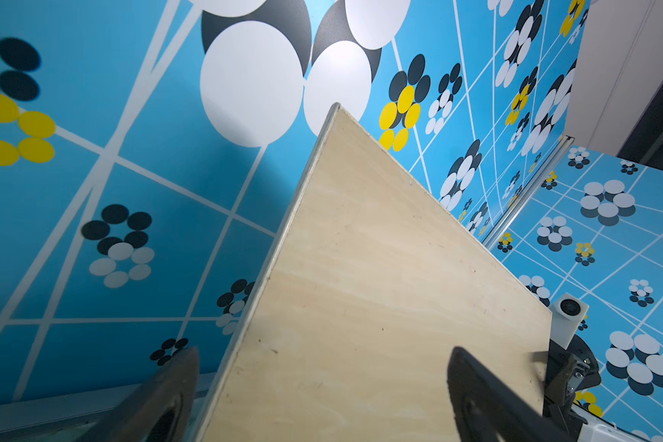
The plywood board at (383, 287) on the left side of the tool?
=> No.
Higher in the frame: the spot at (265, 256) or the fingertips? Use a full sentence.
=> In the frame, the spot at (265, 256) appears higher than the fingertips.
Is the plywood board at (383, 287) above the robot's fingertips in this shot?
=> Yes.
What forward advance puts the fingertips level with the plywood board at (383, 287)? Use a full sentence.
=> The approach depth from the fingertips to the plywood board at (383, 287) is about 0.079 m.
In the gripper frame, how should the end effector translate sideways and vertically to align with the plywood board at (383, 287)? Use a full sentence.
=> Aligning the claw with the plywood board at (383, 287) in the tool frame takes 0.047 m to the right and 0.037 m down.
